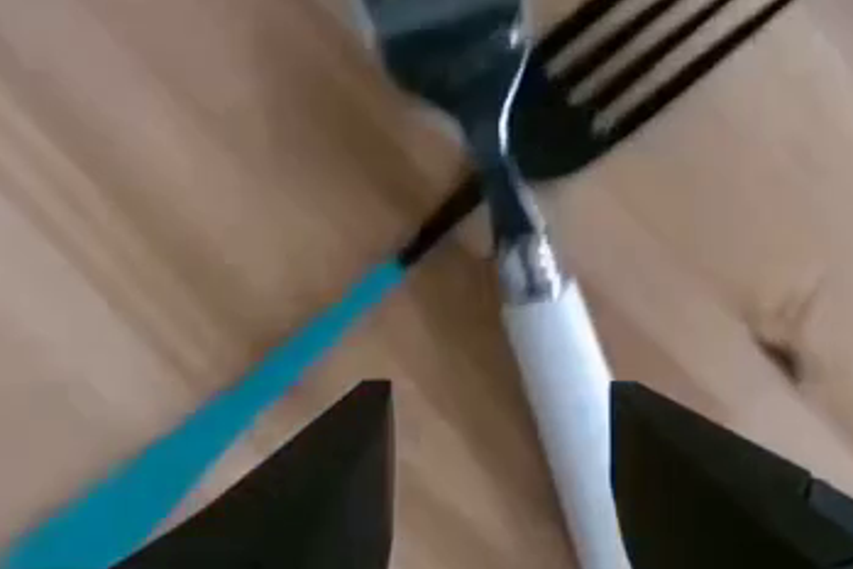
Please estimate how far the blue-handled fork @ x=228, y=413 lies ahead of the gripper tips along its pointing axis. 2.8 centimetres ahead.
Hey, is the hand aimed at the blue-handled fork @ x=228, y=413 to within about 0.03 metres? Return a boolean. false
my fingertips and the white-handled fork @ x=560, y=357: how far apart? Roughly 3.1 centimetres.
